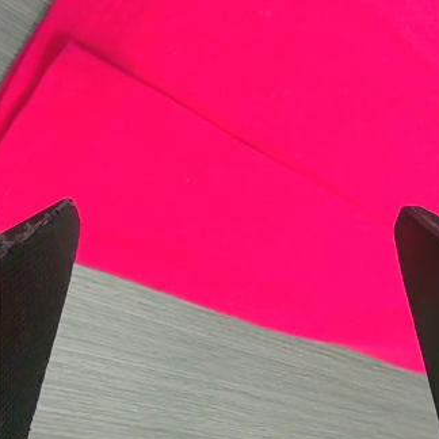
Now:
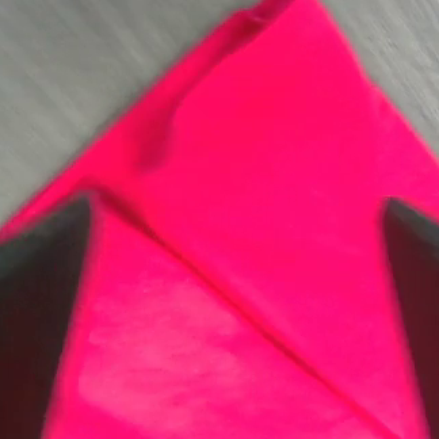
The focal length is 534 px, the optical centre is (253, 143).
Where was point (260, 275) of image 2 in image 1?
[212, 85]
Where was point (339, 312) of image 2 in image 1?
[280, 102]
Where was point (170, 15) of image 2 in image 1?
out of view
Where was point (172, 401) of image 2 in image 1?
[171, 207]
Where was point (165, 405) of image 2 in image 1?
[166, 212]
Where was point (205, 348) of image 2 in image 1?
[184, 157]
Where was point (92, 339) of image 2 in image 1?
[92, 172]
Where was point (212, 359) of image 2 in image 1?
[192, 165]
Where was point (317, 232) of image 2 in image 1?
[247, 38]
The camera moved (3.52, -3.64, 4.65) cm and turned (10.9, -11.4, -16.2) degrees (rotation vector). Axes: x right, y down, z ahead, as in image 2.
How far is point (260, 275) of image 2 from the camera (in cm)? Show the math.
In image 1: (212, 85)
Lens distortion: small
Without the rotation = (212, 85) rotated by (-10.9, 11.4, 16.2) degrees = (321, 192)
Disparity in y = 192 - 275 = -83 px
Pixels from centre = 192 - 143 = 49 px
Depth = (focal length * move down - pixels from centre * move ahead) / disparity = (534 * (-3.64) - 49 * 4.65) / (-83) = (-1943.76 - 227.85) / (-83) = -2171.61 / (-83) = 26.2 cm
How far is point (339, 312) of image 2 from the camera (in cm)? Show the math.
In image 1: (280, 102)
Lens distortion: small
Without the rotation = (280, 102) rotated by (-10.9, 11.4, 16.2) degrees = (385, 228)
Disparity in y = 228 - 312 = -84 px
Pixels from centre = 228 - 143 = 85 px
Depth = (focal length * move down - pixels from centre * move ahead) / disparity = (534 * (-3.64) - 85 * 4.65) / (-84) = (-1943.76 - 395.25) / (-84) = -2339.01 / (-84) = 27.8 cm
